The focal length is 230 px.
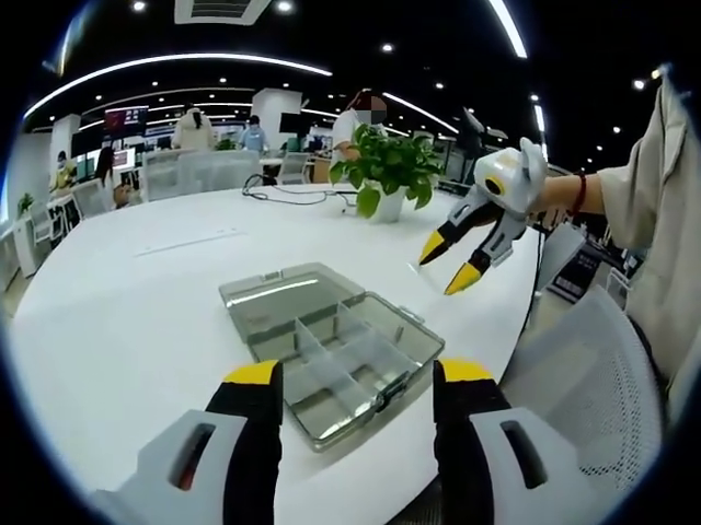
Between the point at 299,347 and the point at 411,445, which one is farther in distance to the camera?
the point at 299,347

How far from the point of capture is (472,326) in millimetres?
314

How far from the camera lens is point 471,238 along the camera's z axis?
74.7 cm

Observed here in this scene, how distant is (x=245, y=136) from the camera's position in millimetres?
3189

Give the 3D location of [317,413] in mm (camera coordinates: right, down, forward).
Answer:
(-35, 137, 172)

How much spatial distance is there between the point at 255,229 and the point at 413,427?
1.762ft

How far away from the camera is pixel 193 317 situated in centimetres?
24.3

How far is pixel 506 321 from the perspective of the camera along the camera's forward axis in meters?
0.33

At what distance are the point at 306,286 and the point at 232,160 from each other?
3.347ft

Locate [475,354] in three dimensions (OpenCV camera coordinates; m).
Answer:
(0.160, 0.125, 0.261)

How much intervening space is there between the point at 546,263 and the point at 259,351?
1523 mm

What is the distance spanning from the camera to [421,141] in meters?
0.63

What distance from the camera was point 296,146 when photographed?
3617 millimetres

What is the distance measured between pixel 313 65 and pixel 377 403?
199.52 inches

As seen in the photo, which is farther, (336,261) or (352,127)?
(352,127)

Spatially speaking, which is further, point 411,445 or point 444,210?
point 444,210

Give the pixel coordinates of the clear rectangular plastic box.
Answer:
[362, 420]

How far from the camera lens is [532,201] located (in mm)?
190
